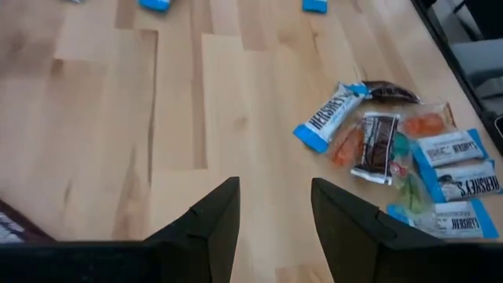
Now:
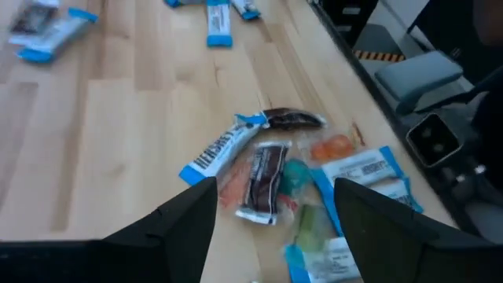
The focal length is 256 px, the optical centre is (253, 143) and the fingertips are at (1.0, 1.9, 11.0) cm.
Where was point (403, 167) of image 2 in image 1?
[488, 151]
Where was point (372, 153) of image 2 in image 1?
[462, 134]
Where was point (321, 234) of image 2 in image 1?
[424, 199]
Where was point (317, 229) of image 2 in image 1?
[420, 194]
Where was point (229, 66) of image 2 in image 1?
[325, 33]
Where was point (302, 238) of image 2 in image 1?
[407, 200]
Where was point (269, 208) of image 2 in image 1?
[383, 171]
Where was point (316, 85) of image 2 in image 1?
[405, 61]
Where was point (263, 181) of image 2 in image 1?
[375, 146]
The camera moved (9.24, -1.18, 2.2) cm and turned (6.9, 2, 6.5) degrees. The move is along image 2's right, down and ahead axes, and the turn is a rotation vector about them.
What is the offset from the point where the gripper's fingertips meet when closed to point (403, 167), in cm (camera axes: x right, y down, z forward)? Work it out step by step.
In image 1: (488, 151)
Lens distortion: small
Corrected for the turn = (488, 151) rotated by (-6.9, -2, -6.5) degrees = (474, 156)
Disparity in x = 474 - 403 = 71 px
Pixels from centre = 474 - 253 = 221 px
Depth = (focal length * move right - pixels from centre * move ahead) / disparity = (256 * 9.24 - 221 * 2.2) / 71 = (2365.44 - 486.2) / 71 = 1879.24 / 71 = 26.5 cm
Right of the camera ≈ 15.7 cm
Down from the camera ≈ 2.5 cm
From the fingertips = (right, down, depth) - fingertips = (15.7, 2.5, 26.5) - (1.0, 1.9, 11.0) = (14.7, 0.6, 15.5) cm
Between the fingers? no
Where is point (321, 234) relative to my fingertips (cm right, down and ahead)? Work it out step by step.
In image 1: (424, 199)
Lens distortion: small
Corrected for the turn = (424, 199) rotated by (-6.9, -2, -6.5) degrees = (423, 211)
Disparity in x = 423 - 321 = 102 px
Pixels from centre = 423 - 253 = 170 px
Depth = (focal length * move right - pixels from centre * move ahead) / disparity = (256 * 9.24 - 170 * 2.2) / 102 = (2365.44 - 374) / 102 = 1991.44 / 102 = 19.5 cm
Right of the camera = (x - centre x) * depth / focal length = (321 - 253) * 19.5 / 256 = 5.2 cm
Down from the camera = (y - centre y) * depth / focal length = (234 - 143) * 19.5 / 256 = 6.9 cm
From the fingertips = (right, down, depth) - fingertips = (5.2, 6.9, 19.5) - (1.0, 1.9, 11.0) = (4.2, 5.0, 8.5) cm
Between the fingers? no
